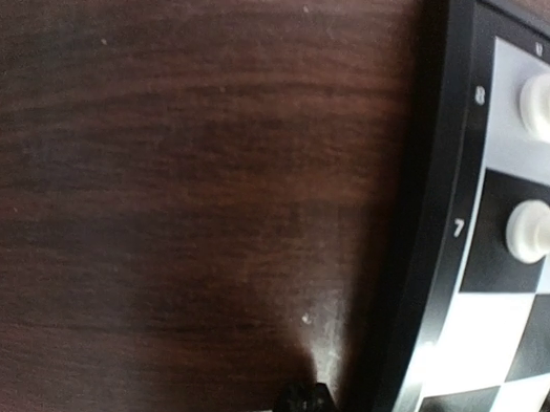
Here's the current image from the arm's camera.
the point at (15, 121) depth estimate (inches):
2.9
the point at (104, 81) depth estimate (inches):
3.0
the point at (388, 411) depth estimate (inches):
3.2
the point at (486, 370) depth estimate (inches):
3.3
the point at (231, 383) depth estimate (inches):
3.6
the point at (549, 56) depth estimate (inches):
2.8
